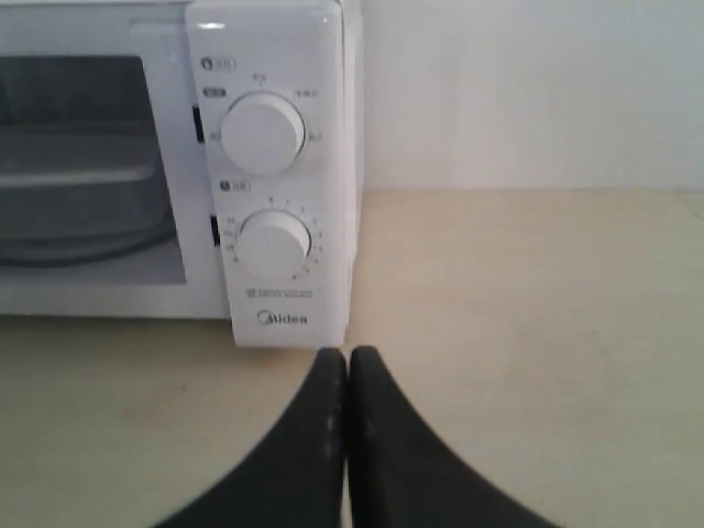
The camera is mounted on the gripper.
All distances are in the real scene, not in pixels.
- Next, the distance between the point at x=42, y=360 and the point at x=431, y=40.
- I get 0.482 m.
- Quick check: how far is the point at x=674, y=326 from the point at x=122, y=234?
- Around 0.470 m.
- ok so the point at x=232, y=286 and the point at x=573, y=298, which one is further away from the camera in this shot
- The more distant is the point at x=573, y=298.
